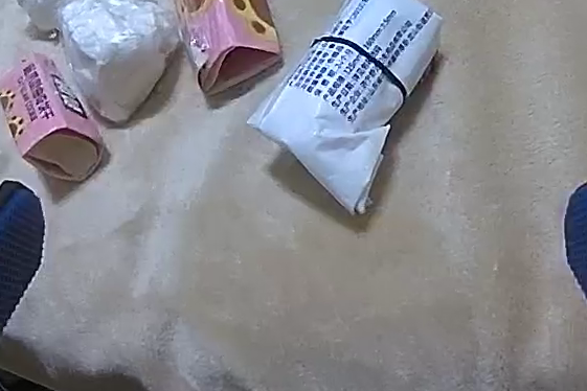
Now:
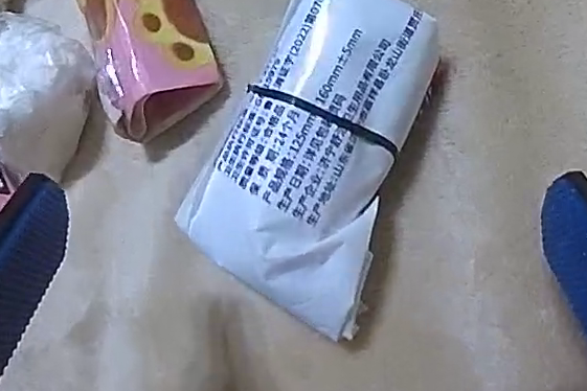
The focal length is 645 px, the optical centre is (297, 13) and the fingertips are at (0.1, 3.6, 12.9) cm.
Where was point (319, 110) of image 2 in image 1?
[364, 52]
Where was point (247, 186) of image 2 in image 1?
[312, 91]
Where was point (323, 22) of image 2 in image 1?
[373, 3]
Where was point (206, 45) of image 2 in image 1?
[273, 29]
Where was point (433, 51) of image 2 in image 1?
[435, 42]
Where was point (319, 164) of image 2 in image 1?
[360, 84]
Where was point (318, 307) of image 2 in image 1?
[345, 180]
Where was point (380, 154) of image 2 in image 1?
[396, 92]
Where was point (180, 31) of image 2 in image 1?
[257, 15]
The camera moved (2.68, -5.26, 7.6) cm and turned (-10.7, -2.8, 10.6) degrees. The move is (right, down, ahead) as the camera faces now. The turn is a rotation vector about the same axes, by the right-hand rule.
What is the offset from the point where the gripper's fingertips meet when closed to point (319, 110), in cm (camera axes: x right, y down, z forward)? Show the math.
Match in image 1: (364, 52)
Lens distortion: small
Corrected for the turn = (364, 52) rotated by (10.7, 2.8, -10.6) degrees = (392, -85)
Parallax in y = -85 - 110 = -195 px
Pixels from centre = -85 - 13 = -98 px
Depth = (focal length × move down - pixels from centre × move ahead) / parallax = (645 × (-5.26) - (-98) × 7.6) / (-195) = (-3392.7 - (-744.8)) / (-195) = -2647.9 / (-195) = 13.6 cm
Right of the camera = (x - centre x) × depth / focal length = (319 - 297) × 13.6 / 645 = 0.5 cm
Down from the camera = (y - centre y) × depth / focal length = (110 - 13) × 13.6 / 645 = 2.0 cm
From the fingertips = (right, down, depth) - fingertips = (0.5, 2.0, 13.6) - (0.1, 3.6, 12.9) = (0.4, -1.6, 0.7) cm
Between the fingers? maybe
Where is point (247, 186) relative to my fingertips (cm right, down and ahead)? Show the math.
Match in image 1: (312, 91)
Lens distortion: small
Corrected for the turn = (312, 91) rotated by (10.7, 2.8, -10.6) degrees = (346, -36)
Parallax in y = -36 - 186 = -222 px
Pixels from centre = -36 - 13 = -49 px
Depth = (focal length × move down - pixels from centre × move ahead) / parallax = (645 × (-5.26) - (-49) × 7.6) / (-222) = (-3392.7 - (-372.4)) / (-222) = -3020.3 / (-222) = 13.6 cm
Right of the camera = (x - centre x) × depth / focal length = (247 - 297) × 13.6 / 645 = -1.1 cm
Down from the camera = (y - centre y) × depth / focal length = (186 - 13) × 13.6 / 645 = 3.6 cm
From the fingertips = (right, down, depth) - fingertips = (-1.1, 3.6, 13.6) - (0.1, 3.6, 12.9) = (-1.2, 0.0, 0.7) cm
Between the fingers? maybe
